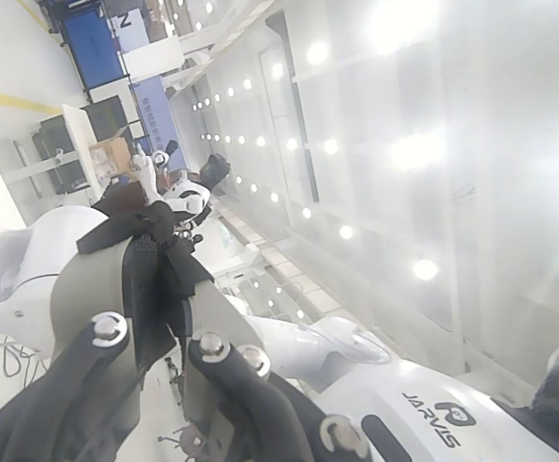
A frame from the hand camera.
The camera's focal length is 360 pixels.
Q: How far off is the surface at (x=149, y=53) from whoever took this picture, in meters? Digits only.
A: 5.98
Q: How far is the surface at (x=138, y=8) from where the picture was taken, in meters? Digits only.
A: 5.60
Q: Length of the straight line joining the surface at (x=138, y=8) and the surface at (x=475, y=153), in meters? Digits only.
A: 5.05
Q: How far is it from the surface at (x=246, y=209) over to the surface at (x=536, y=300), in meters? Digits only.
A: 4.64
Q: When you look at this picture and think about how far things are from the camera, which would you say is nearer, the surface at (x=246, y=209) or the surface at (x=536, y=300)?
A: surface at (x=536, y=300)
